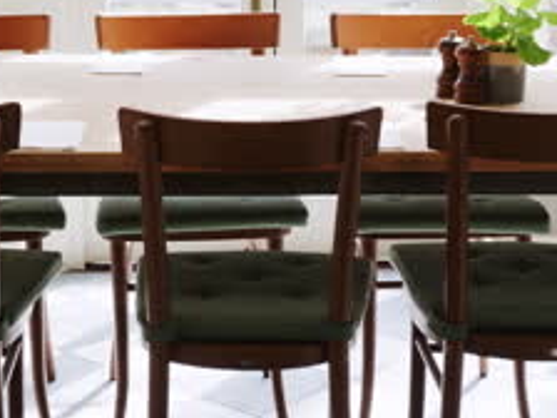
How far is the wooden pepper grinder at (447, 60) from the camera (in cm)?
258.8
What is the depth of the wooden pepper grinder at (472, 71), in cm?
246.9
